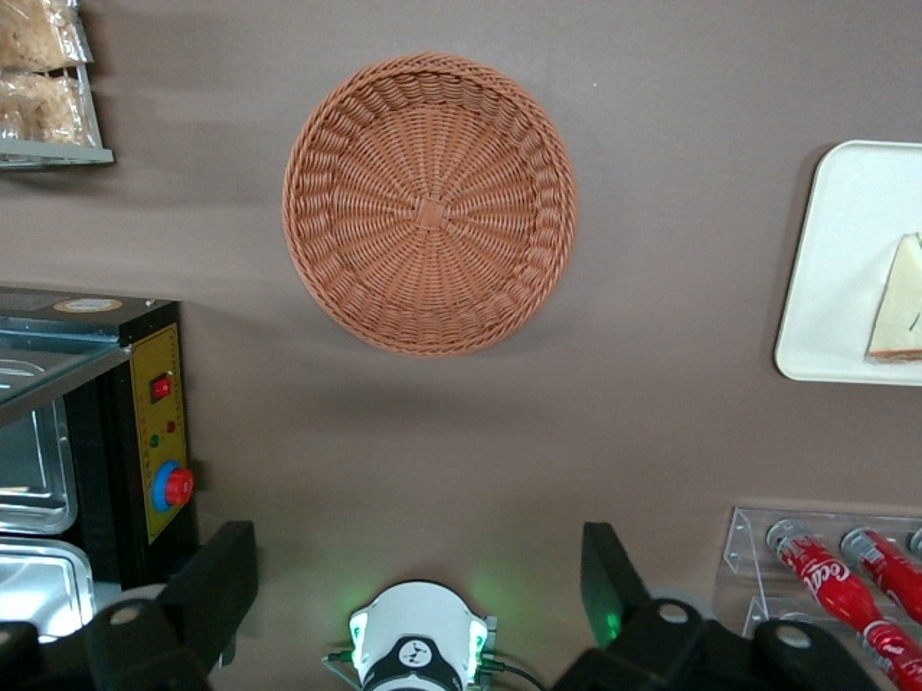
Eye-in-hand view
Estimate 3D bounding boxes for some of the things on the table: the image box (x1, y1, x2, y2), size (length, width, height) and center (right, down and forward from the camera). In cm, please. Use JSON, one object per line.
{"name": "round wicker basket", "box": [284, 53, 576, 356], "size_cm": [28.3, 28.1, 5.8], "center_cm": [-3.1, -13.6, 58.2]}

